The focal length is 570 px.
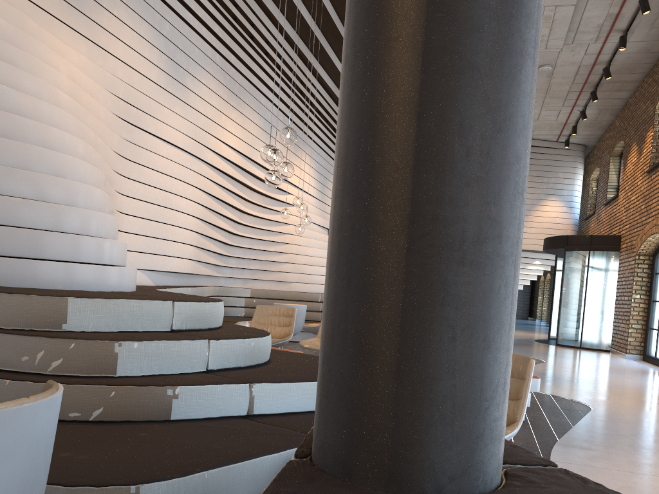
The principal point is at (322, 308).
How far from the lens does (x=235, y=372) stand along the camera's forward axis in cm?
304

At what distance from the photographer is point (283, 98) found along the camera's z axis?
9.60m

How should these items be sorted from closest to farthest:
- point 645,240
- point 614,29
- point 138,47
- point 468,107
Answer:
point 468,107
point 138,47
point 614,29
point 645,240

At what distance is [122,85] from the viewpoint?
215 inches

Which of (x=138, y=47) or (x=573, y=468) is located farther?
(x=138, y=47)

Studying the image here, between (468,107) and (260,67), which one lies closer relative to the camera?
(468,107)

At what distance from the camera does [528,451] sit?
4.19 ft

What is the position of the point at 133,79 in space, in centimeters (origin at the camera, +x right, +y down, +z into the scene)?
(-188, -228, 565)

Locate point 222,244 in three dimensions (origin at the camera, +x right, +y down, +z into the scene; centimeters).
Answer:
(-161, -103, 913)

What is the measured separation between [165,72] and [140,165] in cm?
117

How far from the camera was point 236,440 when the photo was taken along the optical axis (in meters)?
2.40

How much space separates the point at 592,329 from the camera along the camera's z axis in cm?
1363

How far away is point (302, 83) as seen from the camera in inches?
424

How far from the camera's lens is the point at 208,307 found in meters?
3.36

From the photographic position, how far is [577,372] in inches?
353

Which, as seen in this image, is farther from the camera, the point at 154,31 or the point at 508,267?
the point at 154,31

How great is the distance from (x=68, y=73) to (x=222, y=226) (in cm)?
404

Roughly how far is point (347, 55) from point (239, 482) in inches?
62.9

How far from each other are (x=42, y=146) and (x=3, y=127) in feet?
0.90

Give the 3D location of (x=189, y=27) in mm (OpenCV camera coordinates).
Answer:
(-1543, -3246, 6565)

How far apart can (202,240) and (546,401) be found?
4.75 m

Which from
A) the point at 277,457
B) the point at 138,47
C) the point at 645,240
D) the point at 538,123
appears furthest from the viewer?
the point at 538,123

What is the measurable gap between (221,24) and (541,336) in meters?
13.8
